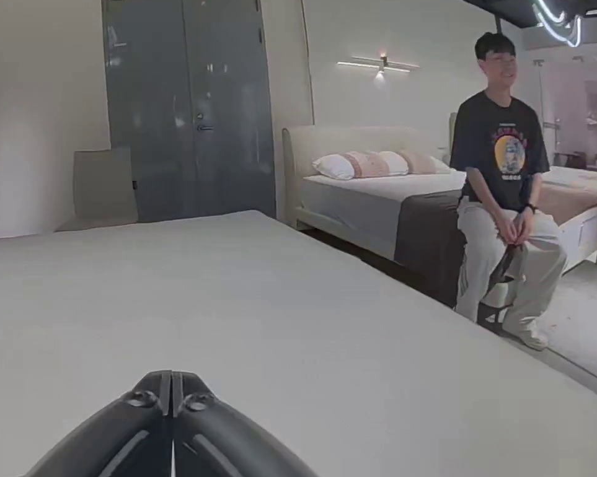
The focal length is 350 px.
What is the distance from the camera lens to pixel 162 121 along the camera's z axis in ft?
8.830

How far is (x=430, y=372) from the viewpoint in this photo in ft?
1.550

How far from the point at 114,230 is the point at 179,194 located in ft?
5.776

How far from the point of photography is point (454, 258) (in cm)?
162.7

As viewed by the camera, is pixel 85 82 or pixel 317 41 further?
pixel 317 41

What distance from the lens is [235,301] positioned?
674 mm

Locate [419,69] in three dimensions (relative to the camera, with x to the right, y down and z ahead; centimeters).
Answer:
(155.0, -191.5, 381.6)

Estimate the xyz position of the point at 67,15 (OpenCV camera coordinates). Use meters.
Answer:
(-1.778, -1.912, 2.079)

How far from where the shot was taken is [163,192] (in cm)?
283.0

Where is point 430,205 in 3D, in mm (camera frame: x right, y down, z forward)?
(704, -159, 1813)

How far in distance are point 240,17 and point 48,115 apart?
1.929 m

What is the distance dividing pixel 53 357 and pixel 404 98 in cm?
410.9

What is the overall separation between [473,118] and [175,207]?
7.840 ft

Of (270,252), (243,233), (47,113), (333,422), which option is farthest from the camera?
(47,113)

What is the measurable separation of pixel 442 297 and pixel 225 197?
208.0 cm

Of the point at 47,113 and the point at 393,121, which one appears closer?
the point at 47,113

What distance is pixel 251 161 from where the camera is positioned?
314.5 centimetres

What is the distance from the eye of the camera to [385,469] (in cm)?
31.1

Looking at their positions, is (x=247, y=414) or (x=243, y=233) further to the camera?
(x=243, y=233)

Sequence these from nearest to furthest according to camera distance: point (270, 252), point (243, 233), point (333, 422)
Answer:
point (333, 422)
point (270, 252)
point (243, 233)

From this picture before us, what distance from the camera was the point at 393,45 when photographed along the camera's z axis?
3589mm

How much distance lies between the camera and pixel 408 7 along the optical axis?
3.618 metres

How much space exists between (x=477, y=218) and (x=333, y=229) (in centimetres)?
134.5
